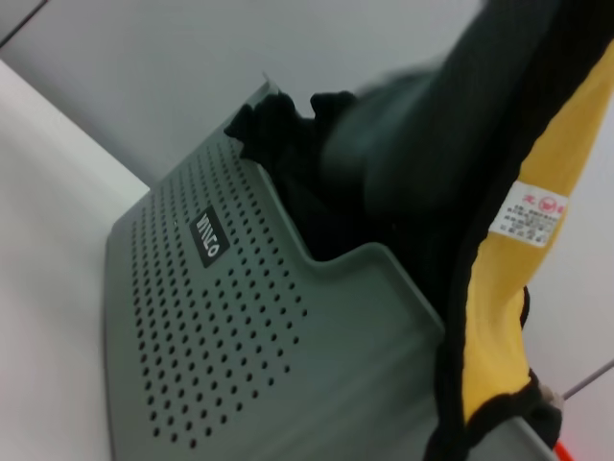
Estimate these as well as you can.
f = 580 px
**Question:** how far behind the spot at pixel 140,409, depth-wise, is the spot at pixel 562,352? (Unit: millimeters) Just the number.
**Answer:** 157

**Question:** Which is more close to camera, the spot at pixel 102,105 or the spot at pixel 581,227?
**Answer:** spot at pixel 581,227

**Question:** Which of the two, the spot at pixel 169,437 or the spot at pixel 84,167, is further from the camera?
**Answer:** spot at pixel 84,167

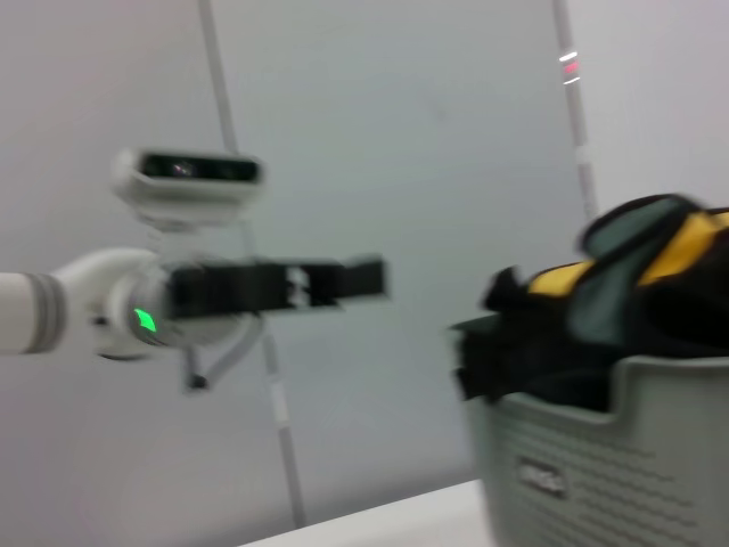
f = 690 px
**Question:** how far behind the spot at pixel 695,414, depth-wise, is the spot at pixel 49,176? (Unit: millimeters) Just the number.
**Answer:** 364

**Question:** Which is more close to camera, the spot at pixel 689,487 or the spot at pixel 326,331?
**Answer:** spot at pixel 689,487

